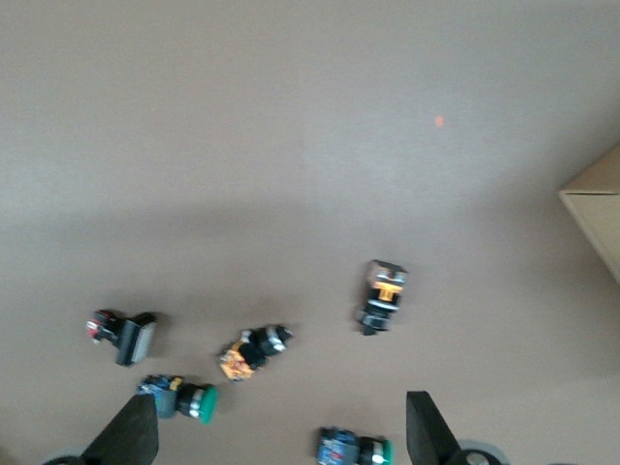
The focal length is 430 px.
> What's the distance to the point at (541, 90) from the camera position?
43.4 centimetres.
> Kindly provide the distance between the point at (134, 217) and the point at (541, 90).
43.9 centimetres.
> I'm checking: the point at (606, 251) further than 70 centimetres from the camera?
No.
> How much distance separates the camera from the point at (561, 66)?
43.2 centimetres.
